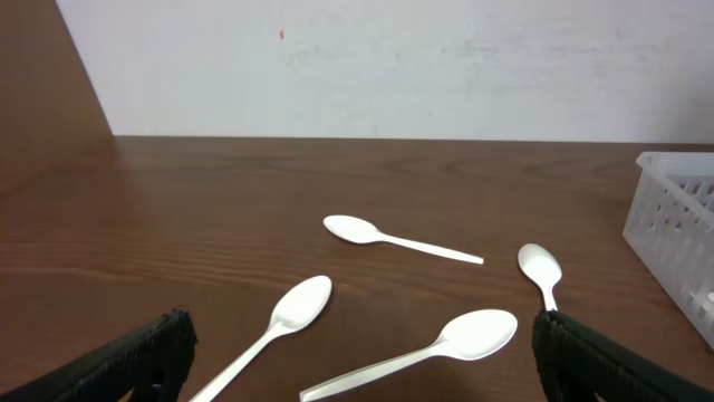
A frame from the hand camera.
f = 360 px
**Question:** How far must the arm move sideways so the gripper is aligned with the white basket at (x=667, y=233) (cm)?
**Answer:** 26.1 centimetres right

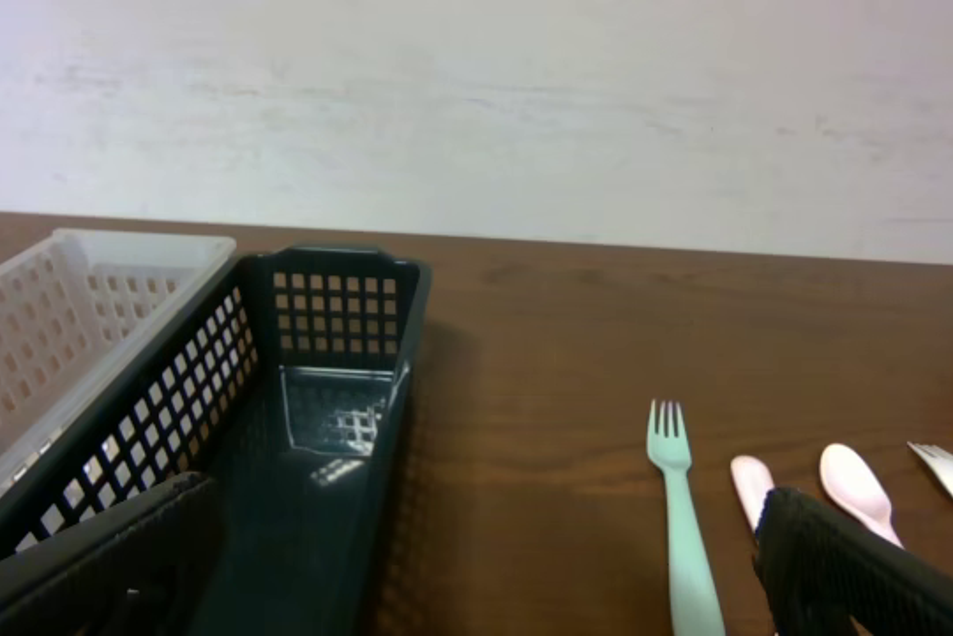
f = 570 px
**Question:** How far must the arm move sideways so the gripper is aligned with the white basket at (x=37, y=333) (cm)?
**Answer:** 27.3 centimetres left

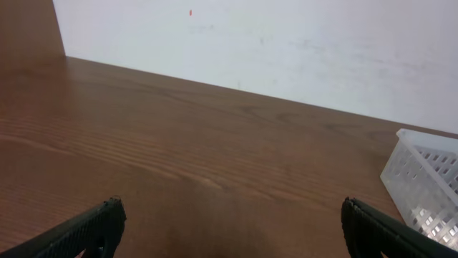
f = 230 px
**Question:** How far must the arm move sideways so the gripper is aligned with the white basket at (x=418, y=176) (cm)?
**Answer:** 24.4 centimetres right

